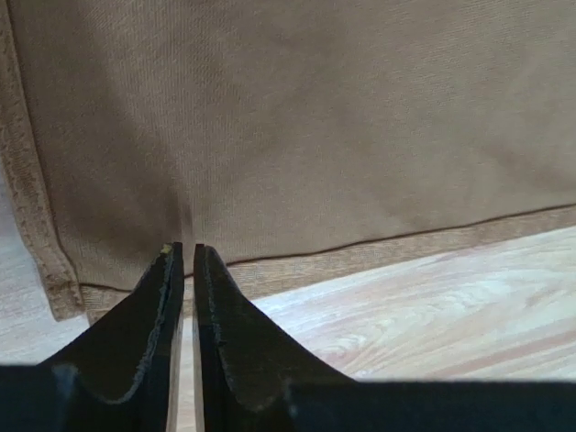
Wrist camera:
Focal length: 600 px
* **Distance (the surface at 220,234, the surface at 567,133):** 10.3 cm
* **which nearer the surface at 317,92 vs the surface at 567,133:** The surface at 317,92
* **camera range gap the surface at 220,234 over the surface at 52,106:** 4.3 cm
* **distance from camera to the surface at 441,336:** 23.6 cm
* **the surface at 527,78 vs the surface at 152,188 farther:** The surface at 527,78
